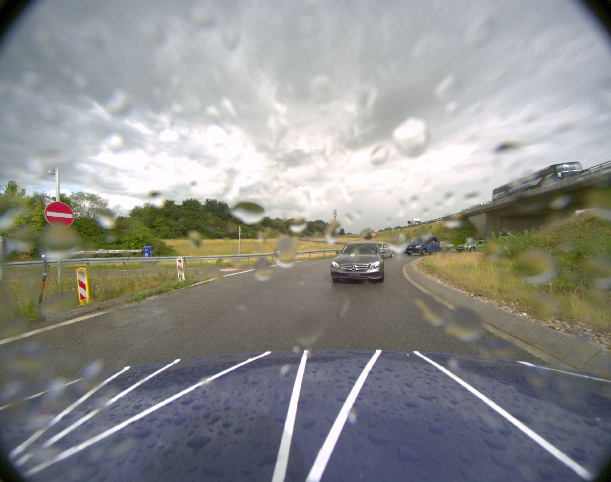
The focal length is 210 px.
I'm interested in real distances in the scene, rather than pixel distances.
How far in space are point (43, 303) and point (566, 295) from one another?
12.9 m

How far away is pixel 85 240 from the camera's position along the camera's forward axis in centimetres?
2334

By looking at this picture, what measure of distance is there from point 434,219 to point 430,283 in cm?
6887

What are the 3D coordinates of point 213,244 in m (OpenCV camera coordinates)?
(-19.80, 0.34, 45.78)

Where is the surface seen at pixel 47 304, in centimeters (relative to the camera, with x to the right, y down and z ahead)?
(-552, 131, 457)

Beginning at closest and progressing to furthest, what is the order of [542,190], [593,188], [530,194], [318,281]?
[318,281] < [593,188] < [542,190] < [530,194]

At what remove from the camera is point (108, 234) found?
25.3 meters

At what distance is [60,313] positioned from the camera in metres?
5.18

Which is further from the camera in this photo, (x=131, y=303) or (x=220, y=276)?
(x=220, y=276)

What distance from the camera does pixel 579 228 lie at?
36.3 ft

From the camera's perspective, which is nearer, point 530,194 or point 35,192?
point 35,192

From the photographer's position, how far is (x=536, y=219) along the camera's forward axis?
1360 inches

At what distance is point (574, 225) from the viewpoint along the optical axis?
39.1 feet

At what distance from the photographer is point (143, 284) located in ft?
24.9

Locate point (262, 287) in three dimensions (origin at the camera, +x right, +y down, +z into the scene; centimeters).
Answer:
(-160, 162, 788)

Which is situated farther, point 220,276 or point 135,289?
point 220,276

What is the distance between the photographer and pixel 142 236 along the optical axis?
2598cm

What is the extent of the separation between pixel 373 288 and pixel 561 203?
1232 inches

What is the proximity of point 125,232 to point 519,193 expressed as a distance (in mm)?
50671

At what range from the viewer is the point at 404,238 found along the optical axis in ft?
213

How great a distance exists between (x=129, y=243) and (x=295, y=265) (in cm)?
2348

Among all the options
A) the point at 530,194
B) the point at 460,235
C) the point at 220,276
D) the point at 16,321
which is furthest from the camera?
the point at 460,235

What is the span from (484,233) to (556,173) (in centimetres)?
1385
